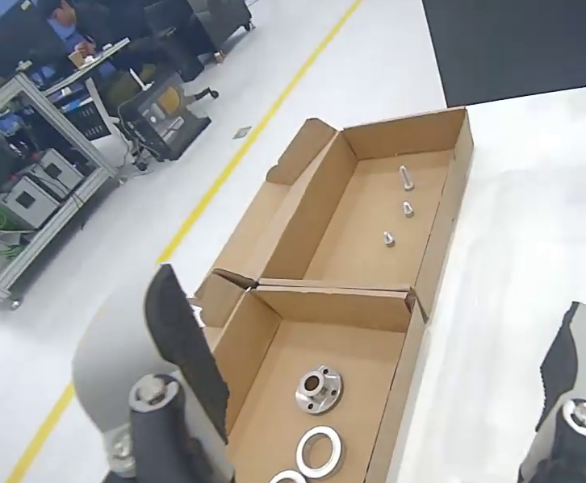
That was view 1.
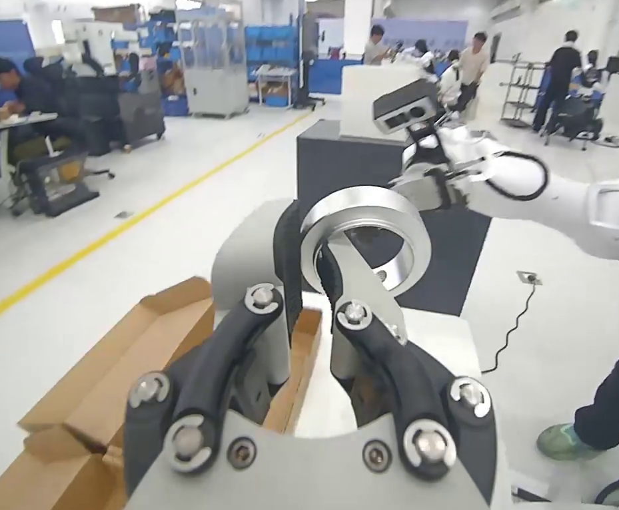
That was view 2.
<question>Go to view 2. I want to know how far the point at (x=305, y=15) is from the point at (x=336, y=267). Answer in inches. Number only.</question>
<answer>293.1</answer>
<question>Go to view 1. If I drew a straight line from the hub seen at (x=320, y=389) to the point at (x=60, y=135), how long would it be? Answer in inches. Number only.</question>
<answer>134.7</answer>
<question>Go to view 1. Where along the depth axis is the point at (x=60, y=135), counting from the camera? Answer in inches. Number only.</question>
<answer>126.5</answer>
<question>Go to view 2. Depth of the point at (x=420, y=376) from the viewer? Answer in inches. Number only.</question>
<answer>2.9</answer>
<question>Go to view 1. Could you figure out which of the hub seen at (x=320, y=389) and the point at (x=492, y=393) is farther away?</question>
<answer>hub seen at (x=320, y=389)</answer>
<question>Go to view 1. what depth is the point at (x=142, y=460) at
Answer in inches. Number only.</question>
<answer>2.9</answer>
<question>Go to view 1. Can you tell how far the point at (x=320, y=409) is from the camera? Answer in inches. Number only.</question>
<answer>15.8</answer>
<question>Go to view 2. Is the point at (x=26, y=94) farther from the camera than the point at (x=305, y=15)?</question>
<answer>No.</answer>
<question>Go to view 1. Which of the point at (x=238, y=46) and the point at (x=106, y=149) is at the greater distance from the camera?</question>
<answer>point at (x=238, y=46)</answer>
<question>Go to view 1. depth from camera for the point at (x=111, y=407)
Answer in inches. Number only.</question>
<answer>3.5</answer>
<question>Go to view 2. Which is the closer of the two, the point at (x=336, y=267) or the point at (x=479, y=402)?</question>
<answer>point at (x=479, y=402)</answer>
